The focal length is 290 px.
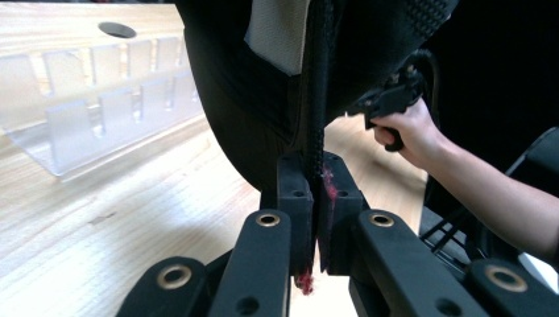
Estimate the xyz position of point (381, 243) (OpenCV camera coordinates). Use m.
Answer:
(0.022, 0.019, 0.063)

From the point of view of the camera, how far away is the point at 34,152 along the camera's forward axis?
236 mm

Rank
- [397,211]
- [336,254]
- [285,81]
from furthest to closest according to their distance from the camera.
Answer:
[397,211] → [285,81] → [336,254]

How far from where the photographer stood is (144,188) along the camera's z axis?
9.99 inches

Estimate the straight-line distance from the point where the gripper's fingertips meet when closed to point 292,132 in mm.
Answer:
18

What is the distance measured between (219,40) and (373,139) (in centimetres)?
43.2

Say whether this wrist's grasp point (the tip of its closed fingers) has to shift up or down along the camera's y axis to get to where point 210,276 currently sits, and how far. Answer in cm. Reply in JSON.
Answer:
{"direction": "down", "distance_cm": 1.8}

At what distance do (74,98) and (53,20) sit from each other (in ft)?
0.696

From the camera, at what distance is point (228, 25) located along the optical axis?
0.103m

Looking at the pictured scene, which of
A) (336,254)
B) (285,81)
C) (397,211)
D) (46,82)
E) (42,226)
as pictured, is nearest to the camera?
(336,254)

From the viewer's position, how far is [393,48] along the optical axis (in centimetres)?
8.0

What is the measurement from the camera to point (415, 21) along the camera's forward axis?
3.04 inches

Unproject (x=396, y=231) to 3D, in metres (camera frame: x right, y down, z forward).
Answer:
(0.027, 0.017, 0.067)

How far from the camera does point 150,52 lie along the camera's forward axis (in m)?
0.320

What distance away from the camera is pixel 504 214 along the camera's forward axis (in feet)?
1.260

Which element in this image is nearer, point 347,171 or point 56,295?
point 347,171

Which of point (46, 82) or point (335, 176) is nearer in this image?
point (335, 176)

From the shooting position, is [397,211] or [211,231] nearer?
[211,231]

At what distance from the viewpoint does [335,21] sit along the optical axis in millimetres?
77

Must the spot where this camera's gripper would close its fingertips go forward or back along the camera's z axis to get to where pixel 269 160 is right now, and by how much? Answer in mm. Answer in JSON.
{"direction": "forward", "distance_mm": 41}

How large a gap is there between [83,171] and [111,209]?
0.152ft

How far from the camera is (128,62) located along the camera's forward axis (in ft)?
0.993

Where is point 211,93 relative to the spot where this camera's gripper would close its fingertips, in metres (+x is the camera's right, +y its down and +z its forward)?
(-0.043, -0.040, 0.028)

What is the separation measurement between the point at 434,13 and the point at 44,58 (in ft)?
0.928

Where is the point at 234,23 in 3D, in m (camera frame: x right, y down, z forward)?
(-0.016, -0.048, 0.102)

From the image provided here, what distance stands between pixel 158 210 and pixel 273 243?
20.9 centimetres

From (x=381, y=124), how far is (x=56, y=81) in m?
0.349
